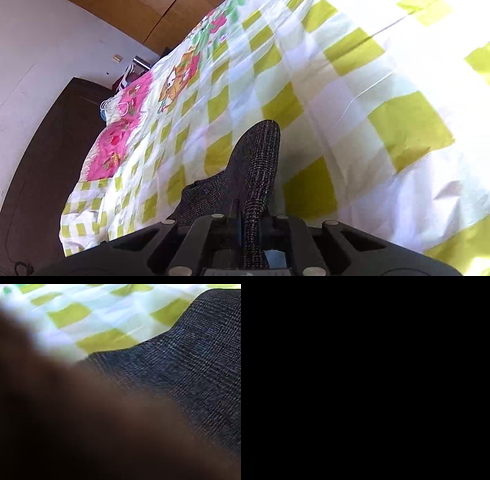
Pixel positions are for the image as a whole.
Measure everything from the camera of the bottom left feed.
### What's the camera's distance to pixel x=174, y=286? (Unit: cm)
38.6 centimeters

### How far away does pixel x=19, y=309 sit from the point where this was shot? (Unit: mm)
434 millimeters

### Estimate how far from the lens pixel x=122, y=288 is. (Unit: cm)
42.0 centimeters

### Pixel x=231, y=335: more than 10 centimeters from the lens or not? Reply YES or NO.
YES

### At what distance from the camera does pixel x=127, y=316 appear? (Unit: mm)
333 millimeters

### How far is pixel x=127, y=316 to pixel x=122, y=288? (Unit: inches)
4.5 inches

